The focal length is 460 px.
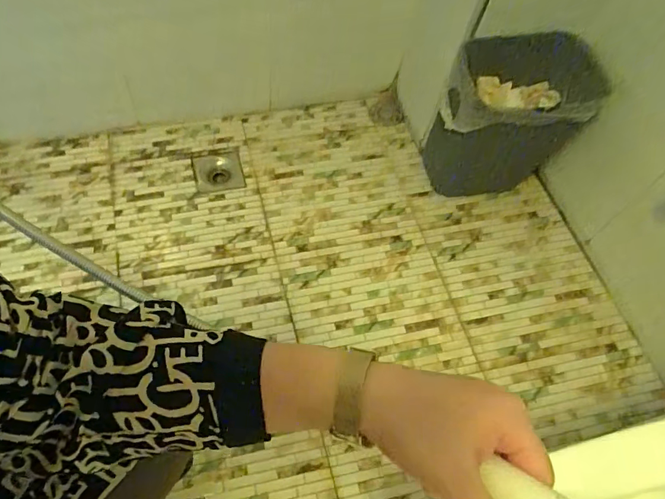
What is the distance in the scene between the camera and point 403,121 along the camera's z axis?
109.6cm

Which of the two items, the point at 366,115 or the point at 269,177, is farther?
the point at 366,115

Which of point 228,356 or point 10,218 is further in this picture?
point 10,218

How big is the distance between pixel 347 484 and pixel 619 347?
0.549m

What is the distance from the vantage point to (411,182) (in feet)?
3.359

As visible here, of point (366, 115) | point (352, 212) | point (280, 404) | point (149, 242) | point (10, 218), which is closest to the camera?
point (280, 404)

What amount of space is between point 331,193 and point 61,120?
596 millimetres

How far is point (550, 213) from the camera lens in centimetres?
103.3

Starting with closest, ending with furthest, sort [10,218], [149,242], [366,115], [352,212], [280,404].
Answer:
[280,404] → [10,218] → [149,242] → [352,212] → [366,115]

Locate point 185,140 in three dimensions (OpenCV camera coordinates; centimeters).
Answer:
(-34.0, -24.8, 104.6)

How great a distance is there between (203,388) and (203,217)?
69.3cm

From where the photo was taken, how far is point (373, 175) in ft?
3.363

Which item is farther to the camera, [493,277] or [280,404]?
[493,277]

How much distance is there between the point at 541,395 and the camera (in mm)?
809

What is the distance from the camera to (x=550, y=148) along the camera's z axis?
0.933 meters

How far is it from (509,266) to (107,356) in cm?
82.6

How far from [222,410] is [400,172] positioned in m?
0.835

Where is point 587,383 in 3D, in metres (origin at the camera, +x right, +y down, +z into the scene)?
(0.434, 0.233, 0.830)

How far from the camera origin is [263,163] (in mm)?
1019

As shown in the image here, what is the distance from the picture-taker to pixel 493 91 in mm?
933

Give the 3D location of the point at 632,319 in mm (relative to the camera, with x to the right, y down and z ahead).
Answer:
(543, 133, 905)

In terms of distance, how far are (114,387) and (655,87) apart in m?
1.114

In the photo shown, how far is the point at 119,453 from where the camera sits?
11.59 inches
